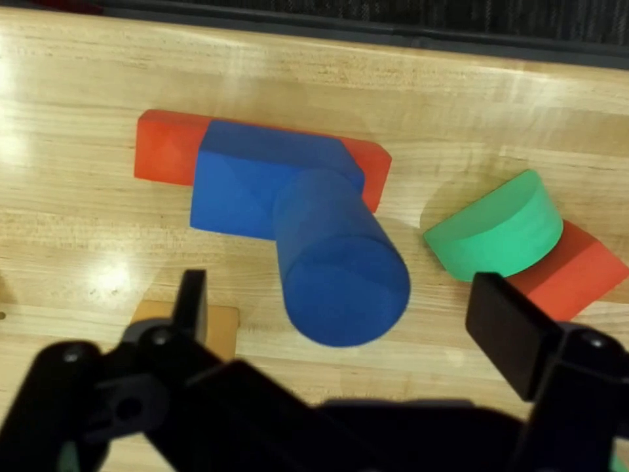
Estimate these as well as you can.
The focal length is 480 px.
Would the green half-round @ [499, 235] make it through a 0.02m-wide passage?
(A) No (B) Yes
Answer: A
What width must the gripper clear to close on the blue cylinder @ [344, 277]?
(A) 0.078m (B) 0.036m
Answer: B
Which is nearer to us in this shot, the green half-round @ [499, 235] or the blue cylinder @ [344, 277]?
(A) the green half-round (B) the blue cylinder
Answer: B
